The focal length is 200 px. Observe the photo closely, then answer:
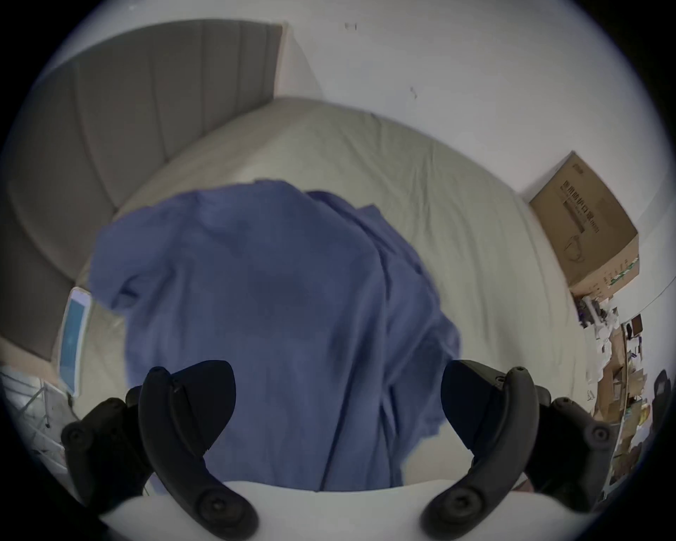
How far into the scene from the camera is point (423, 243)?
12.12 inches

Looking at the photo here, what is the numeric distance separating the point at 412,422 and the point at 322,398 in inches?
3.97

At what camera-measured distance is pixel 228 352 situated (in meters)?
0.165

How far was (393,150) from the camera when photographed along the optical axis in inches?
19.09

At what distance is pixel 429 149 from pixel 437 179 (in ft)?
0.779

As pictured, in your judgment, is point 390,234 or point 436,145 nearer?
point 390,234

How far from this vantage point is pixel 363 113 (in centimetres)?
64.5

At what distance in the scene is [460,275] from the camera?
0.965 ft

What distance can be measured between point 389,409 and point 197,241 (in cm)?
29.6

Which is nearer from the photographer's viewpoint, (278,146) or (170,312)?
(170,312)

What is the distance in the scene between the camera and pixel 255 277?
208 mm

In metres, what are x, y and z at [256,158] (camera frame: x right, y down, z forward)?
(-0.161, -0.223, 0.334)

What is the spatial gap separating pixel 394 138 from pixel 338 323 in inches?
24.67

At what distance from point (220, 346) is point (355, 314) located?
14.1 cm

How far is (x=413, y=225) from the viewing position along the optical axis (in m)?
0.326

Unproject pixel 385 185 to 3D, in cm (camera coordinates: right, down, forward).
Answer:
(9.5, -17.1, 37.0)

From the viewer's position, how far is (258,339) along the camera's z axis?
0.179 m

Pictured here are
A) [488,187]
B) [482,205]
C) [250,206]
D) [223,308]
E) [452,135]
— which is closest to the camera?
[223,308]

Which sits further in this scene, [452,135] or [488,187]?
[452,135]

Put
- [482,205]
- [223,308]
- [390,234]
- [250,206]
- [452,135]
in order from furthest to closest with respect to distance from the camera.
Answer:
[452,135]
[482,205]
[390,234]
[250,206]
[223,308]

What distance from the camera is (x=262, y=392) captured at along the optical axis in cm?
15.5

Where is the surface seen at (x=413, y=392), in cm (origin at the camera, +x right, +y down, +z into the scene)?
(8.0, 12.9, 17.9)

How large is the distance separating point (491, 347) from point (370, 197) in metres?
0.325
